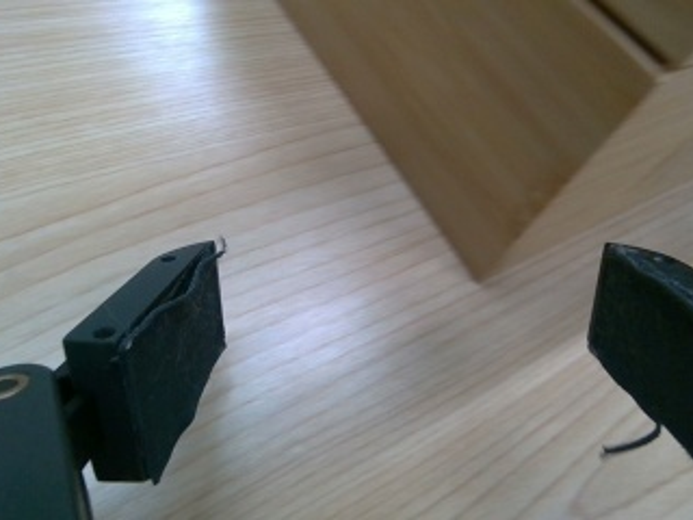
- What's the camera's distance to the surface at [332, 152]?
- approx. 15 centimeters
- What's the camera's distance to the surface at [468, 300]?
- approx. 13 centimeters
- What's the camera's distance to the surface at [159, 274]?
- approx. 8 centimeters
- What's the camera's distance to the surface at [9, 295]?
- approx. 11 centimeters
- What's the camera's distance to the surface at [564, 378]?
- approx. 13 centimeters
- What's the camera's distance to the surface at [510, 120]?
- approx. 11 centimeters
